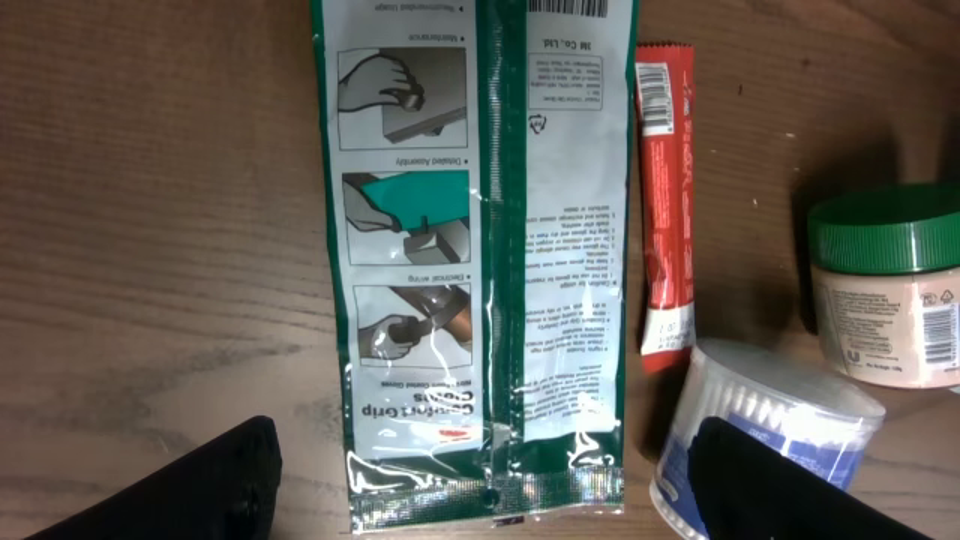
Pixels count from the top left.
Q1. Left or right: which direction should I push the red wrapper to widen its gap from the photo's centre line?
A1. Right

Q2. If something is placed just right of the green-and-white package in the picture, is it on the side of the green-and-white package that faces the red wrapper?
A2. Yes

